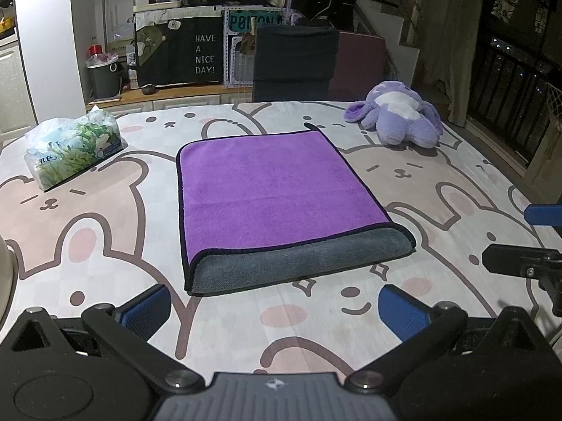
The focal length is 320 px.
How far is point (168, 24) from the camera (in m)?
1.726
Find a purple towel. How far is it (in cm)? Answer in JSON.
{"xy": [257, 192], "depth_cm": 46.5}
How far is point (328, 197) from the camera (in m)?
0.470
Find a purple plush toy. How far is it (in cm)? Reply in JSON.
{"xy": [393, 109], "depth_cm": 61.8}
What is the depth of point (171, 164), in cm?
51.2
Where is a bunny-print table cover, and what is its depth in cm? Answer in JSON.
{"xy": [98, 238], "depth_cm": 37.8}
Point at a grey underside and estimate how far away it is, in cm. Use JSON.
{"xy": [217, 272], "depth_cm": 34.2}
